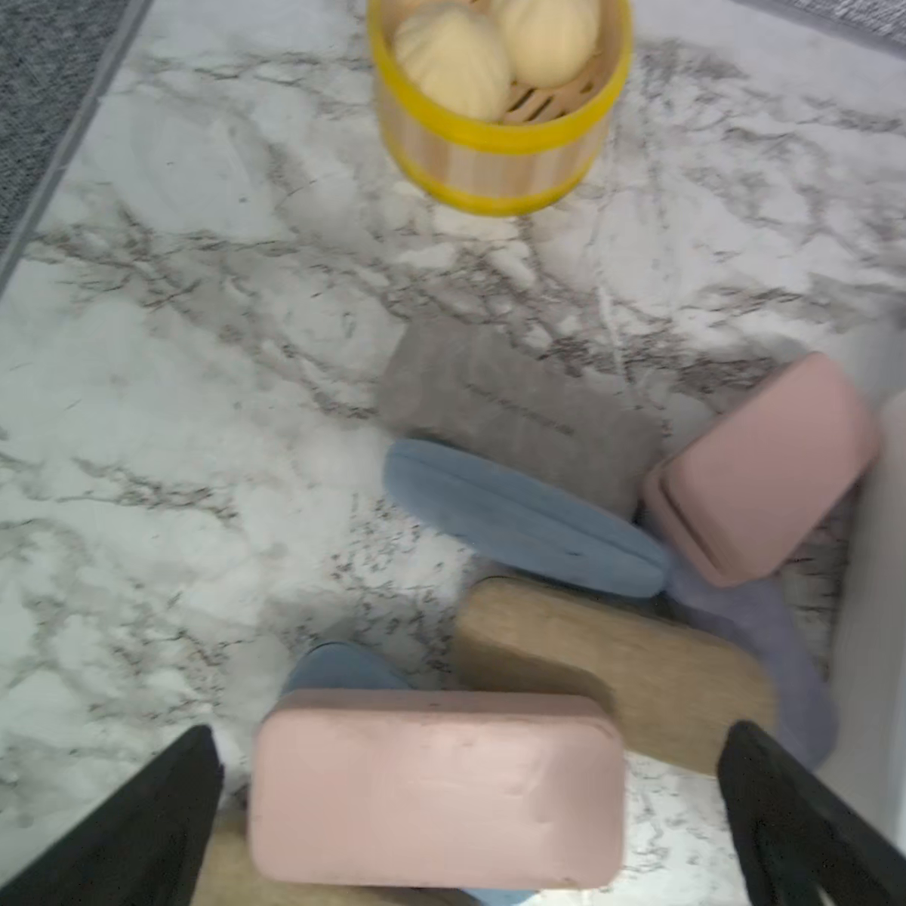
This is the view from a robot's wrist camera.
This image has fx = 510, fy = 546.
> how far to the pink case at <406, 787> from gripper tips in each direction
Left 2.2 centimetres, down 12.4 centimetres, forward 7.0 centimetres.
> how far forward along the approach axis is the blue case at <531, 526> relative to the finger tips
About 14.6 centimetres.
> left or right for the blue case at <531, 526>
Right.
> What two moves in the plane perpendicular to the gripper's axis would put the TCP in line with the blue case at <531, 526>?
Right 3.7 centimetres, down 5.1 centimetres.
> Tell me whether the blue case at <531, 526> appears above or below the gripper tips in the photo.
Above.
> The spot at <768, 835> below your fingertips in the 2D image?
Yes.
